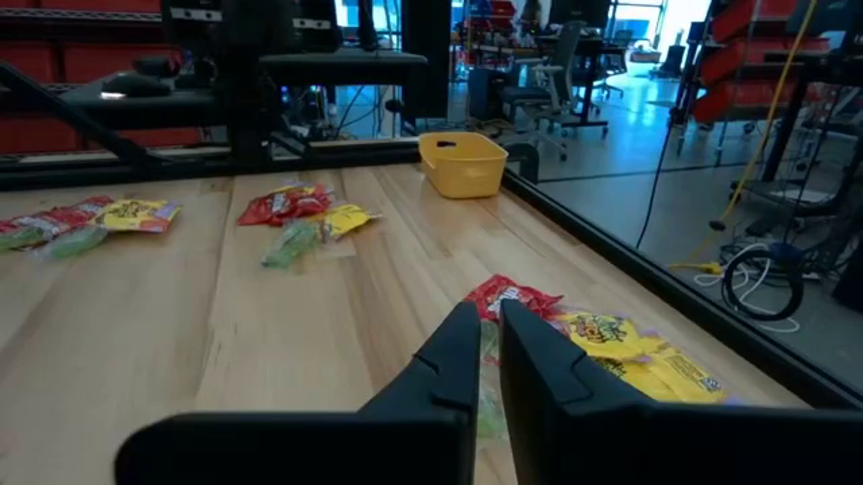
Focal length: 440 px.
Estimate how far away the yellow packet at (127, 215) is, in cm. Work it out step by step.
Real span ≈ 8.0 cm
Opposite edges: (98, 214), (174, 217)
Span in pixels = √((174 - 98)² + (217 - 214)²) = 76 px
Distance from the camera = focal length · real span / span in pixels = 440 · 8.0 / 76 = 46.3 cm
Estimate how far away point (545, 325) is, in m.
0.09
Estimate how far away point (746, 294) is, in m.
1.94
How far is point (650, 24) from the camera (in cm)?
427.1
